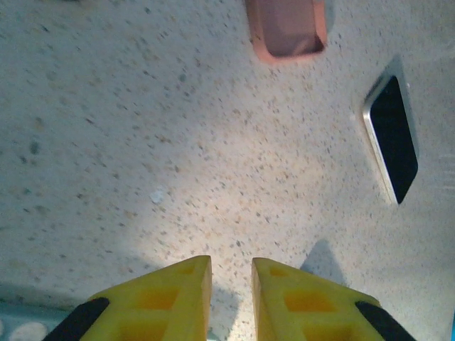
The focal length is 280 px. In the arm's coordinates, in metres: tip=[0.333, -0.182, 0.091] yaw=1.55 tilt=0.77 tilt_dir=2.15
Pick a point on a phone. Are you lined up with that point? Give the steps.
Phone: at (384, 113)
Spot straight below the gripper: (143, 223)
Error right in the picture ≈ 0.256 m
Error up in the picture ≈ 0.081 m
Picture right, in the arm's axes = (cos(yaw), sin(yaw)) = (cos(1.55), sin(1.55)) = (0.021, 1.000)
Picture up, in the arm's axes = (-sin(yaw), cos(yaw)) = (-1.000, 0.021)
Move = error right × picture right + error up × picture up = 0.256 × (0.021, 1.000) + 0.081 × (-1.000, 0.021) = (-0.076, 0.258) m
New position = tip + move = (0.333, -0.182) + (-0.076, 0.258) = (0.257, 0.076) m
Distance to move = √((-0.076)² + 0.258²) = 0.269 m
Lined up (within 0.02 m)? 0.269 ≥ 0.02, so no
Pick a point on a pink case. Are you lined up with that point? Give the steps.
Pink case: at (288, 28)
Spot straight below the gripper: (143, 223)
Error right in the picture ≈ 0.112 m
Error up in the picture ≈ 0.133 m
Picture right, in the arm's axes = (cos(yaw), sin(yaw)) = (cos(1.55), sin(1.55)) = (0.021, 1.000)
Picture up, in the arm's axes = (-sin(yaw), cos(yaw)) = (-1.000, 0.021)
Move = error right × picture right + error up × picture up = 0.112 × (0.021, 1.000) + 0.133 × (-1.000, 0.021) = (-0.131, 0.115) m
New position = tip + move = (0.333, -0.182) + (-0.131, 0.115) = (0.202, -0.067) m
Distance to move = √((-0.131)² + 0.115²) = 0.174 m
Lined up (within 0.02 m)? 0.174 ≥ 0.02, so no
